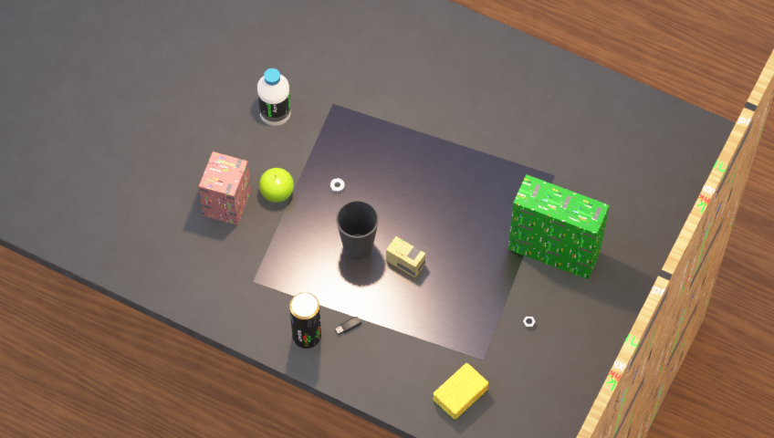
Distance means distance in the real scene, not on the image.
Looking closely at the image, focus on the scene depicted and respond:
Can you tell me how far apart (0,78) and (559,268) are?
1148 mm

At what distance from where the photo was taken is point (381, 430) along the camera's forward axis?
15.549 ft

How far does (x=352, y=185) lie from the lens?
4048 mm

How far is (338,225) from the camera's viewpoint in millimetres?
3881

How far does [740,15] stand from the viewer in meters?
5.250

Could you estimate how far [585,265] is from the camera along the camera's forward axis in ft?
12.839

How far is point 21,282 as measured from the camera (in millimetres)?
4908

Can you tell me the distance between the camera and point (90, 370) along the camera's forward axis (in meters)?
4.805

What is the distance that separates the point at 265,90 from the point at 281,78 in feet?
0.126

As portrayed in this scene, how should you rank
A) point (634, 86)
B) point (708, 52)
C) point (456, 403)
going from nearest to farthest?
point (456, 403), point (634, 86), point (708, 52)

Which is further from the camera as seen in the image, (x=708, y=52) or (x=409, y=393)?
(x=708, y=52)

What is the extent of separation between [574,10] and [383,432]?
1210 millimetres

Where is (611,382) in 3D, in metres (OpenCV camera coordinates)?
(0.368, 0.269, 3.514)

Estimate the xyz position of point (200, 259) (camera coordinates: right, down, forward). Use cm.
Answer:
(-34.7, 7.5, 397.5)

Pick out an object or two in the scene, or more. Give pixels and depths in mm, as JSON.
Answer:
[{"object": "cup", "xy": [357, 228], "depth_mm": 3979}, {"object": "sponge", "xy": [460, 391], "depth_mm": 3812}]

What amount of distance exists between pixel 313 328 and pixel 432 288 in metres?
0.258

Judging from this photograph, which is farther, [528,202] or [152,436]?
[152,436]

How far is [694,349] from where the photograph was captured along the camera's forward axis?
4.833m
